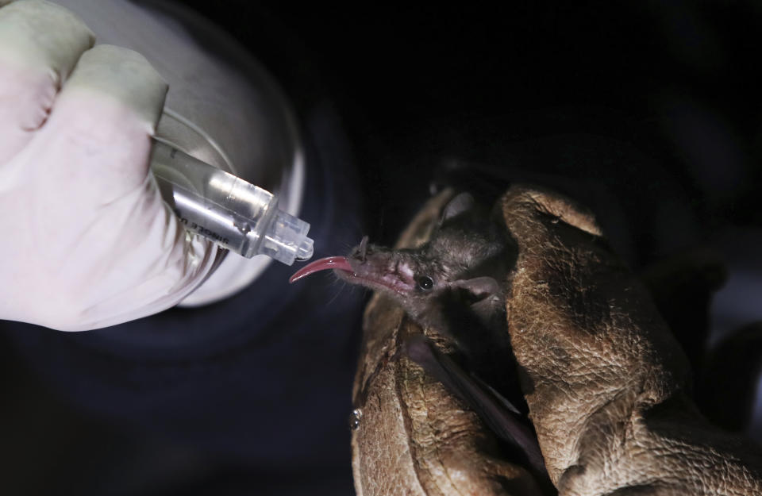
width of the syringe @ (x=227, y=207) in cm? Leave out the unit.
1.5
